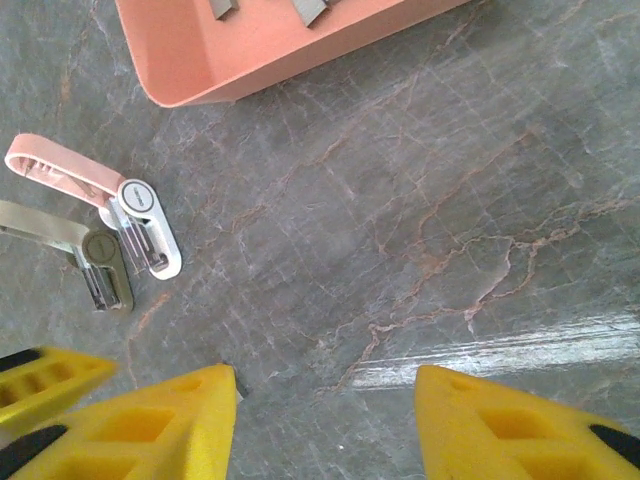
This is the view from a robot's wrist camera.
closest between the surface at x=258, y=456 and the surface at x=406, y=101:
The surface at x=406, y=101
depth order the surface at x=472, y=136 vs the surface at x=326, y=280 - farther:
The surface at x=326, y=280
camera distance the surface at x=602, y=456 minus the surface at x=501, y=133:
-9.6 cm
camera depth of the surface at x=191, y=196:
24.1 cm
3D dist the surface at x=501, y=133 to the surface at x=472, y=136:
1.1 cm
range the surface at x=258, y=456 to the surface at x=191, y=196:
17.8 cm
